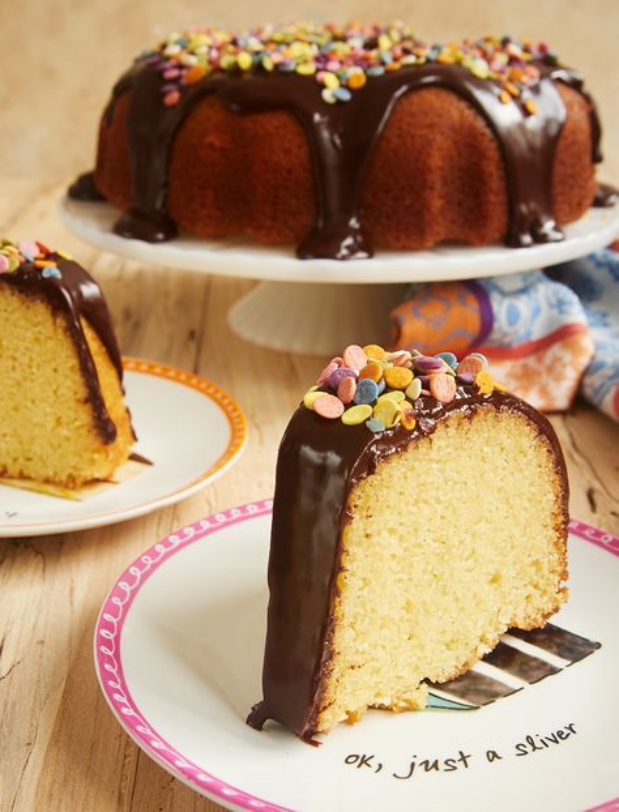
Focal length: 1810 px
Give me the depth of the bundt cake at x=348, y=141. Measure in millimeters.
888 millimeters
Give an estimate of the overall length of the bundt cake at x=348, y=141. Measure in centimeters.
25.0 centimeters
